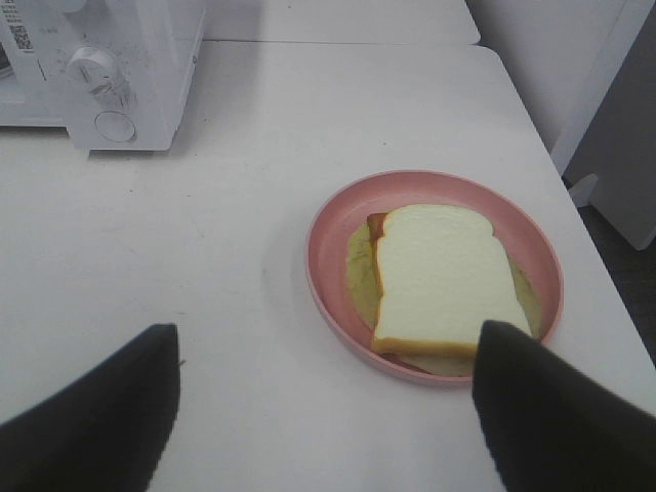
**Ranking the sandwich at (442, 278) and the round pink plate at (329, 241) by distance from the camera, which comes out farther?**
the round pink plate

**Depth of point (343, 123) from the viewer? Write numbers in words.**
twenty-three inches

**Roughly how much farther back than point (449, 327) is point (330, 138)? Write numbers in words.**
eight inches

